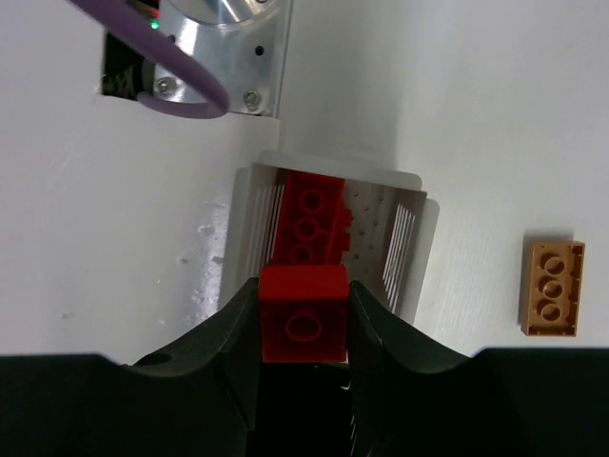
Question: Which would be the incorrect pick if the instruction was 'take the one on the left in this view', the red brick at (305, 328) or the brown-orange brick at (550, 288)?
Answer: the brown-orange brick

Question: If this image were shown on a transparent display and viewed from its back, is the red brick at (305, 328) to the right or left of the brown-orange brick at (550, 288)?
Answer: right

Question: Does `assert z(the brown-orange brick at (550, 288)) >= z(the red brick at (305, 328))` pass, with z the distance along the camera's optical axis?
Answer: yes

